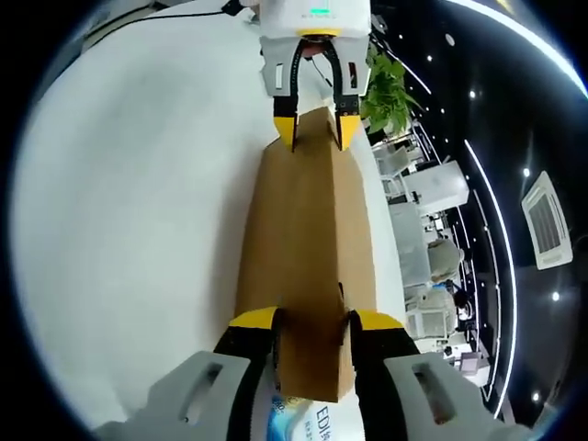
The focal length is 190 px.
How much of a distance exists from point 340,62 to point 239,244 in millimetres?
215

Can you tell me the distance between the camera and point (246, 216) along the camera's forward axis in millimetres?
228

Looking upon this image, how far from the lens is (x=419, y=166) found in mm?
4684

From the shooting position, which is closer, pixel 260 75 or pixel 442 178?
pixel 260 75

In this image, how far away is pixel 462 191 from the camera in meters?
3.600

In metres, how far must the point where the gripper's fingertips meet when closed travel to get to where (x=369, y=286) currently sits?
0.063

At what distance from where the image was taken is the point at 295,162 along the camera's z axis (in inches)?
7.41

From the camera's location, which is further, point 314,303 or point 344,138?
point 344,138

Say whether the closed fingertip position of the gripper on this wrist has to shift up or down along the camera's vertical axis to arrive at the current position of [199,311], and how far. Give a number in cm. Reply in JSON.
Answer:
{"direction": "down", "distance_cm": 2.7}

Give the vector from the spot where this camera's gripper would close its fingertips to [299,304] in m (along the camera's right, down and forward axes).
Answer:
(-0.015, -0.004, -0.012)

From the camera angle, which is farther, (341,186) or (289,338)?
(341,186)

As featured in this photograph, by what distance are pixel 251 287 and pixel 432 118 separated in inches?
243.92

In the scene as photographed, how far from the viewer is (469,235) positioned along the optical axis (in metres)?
3.990

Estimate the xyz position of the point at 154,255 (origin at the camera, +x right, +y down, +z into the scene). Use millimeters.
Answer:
(-131, 28, 130)

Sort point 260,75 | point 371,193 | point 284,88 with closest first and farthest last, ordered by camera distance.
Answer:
point 284,88 → point 260,75 → point 371,193

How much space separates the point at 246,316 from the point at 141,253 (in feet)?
0.374

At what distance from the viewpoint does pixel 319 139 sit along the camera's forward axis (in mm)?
186

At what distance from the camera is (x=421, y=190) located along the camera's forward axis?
4.238m

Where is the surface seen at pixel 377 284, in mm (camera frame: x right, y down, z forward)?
(219, 185, 545)

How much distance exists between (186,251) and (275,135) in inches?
10.01

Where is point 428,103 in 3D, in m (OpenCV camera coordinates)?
(3.433, -3.362, 3.820)

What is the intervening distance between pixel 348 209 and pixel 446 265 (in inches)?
104.05

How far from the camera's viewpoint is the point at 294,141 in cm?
19.5

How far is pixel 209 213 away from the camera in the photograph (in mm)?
187

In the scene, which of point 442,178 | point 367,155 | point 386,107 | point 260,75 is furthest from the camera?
point 442,178

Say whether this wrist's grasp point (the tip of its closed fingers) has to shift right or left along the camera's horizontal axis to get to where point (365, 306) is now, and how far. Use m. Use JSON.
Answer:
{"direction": "right", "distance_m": 0.038}

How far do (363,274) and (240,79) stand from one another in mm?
381
